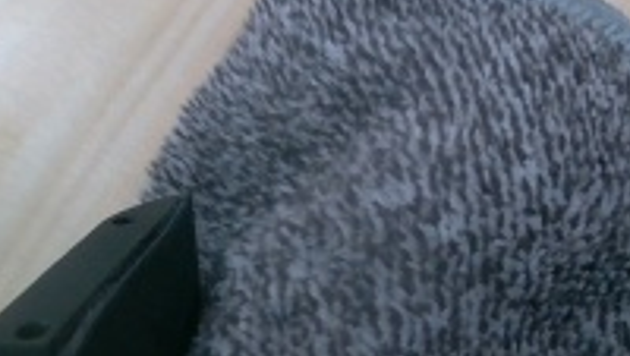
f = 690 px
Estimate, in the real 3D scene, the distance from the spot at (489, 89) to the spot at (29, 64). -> 102 mm
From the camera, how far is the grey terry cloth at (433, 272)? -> 93 mm
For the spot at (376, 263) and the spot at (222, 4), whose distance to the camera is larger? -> The spot at (222, 4)
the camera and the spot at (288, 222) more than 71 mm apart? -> Yes
